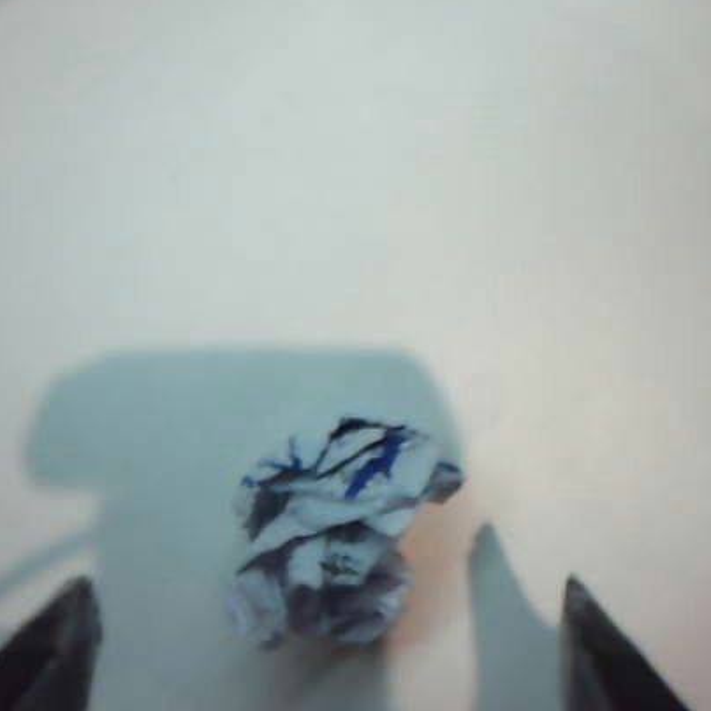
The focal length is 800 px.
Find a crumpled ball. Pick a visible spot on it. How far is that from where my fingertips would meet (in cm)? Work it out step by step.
Where the fingertips would meet: pixel (324, 611), depth ≈ 9.5 cm
Crumpled ball: pixel (337, 532), depth ≈ 13.3 cm
Forward = object depth - fingertip depth = 13.3 - 9.5 = 3.8 cm
Right of the fingertips ≈ -0.2 cm
Down from the fingertips ≈ 0.2 cm
Distance = √(forward² + right² + down²) = √(3.8² + (-0.2)² + 0.2²) = 3.8 cm
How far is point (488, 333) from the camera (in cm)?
16.9
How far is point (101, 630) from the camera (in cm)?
15.9
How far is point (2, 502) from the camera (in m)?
0.166
